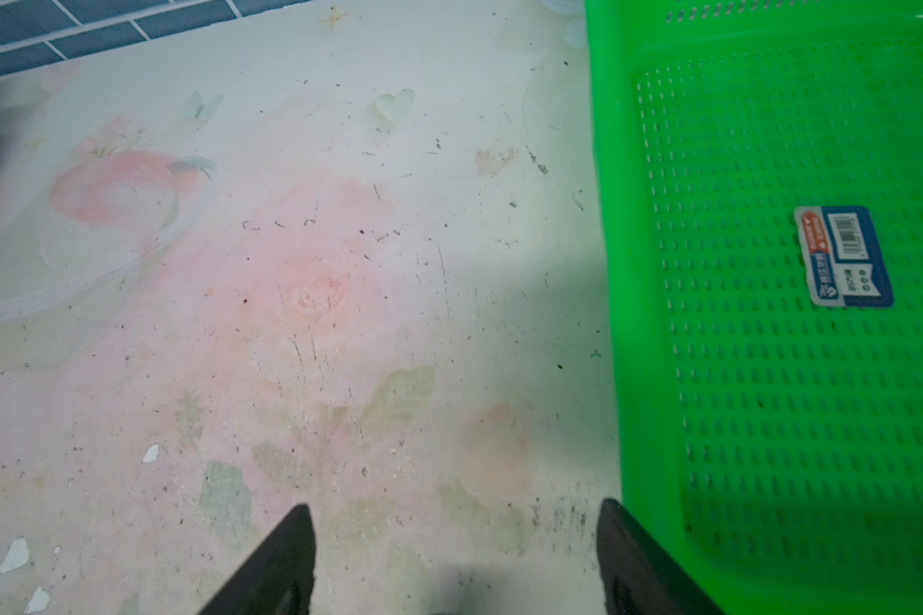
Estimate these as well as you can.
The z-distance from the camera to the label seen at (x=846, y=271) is 20 centimeters.
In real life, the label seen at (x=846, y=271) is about 5 centimeters long.
